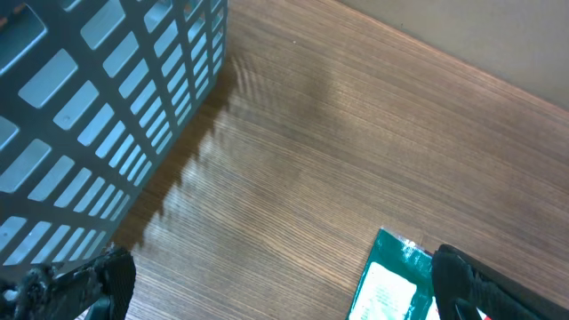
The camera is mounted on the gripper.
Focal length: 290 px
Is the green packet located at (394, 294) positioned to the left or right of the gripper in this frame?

right

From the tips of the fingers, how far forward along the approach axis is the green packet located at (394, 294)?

13.8 centimeters

